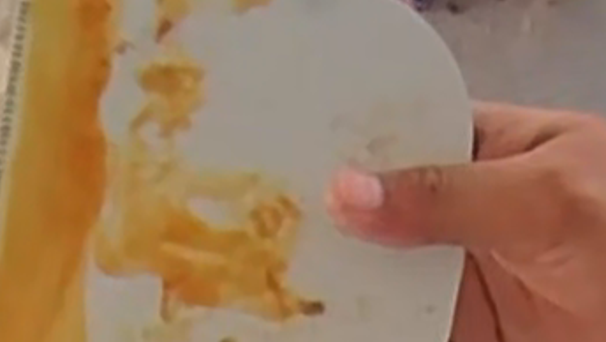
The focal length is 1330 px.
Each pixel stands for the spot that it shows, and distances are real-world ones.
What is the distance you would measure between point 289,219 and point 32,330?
7.0 cm

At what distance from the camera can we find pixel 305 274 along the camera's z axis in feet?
1.133

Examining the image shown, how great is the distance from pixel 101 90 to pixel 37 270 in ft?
0.157

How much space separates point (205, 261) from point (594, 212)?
100mm

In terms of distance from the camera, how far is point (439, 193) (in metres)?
0.328

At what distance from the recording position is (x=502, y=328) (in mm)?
380

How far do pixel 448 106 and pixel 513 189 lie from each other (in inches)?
1.47

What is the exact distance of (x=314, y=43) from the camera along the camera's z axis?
1.147ft

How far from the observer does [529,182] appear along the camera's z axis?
1.067 feet

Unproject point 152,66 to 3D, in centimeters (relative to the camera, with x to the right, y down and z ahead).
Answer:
(-3.8, -2.7, 34.8)

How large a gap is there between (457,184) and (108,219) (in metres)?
0.089

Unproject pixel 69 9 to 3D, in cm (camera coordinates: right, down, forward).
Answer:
(-5.9, -4.1, 34.4)

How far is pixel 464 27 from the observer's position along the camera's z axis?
1677mm

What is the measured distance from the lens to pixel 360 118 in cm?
34.7

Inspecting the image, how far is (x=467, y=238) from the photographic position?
332 millimetres

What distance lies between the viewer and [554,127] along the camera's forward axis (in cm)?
33.9

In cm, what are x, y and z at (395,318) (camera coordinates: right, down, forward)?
(2.4, 3.8, 34.5)

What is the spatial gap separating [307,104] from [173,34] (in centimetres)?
3.9
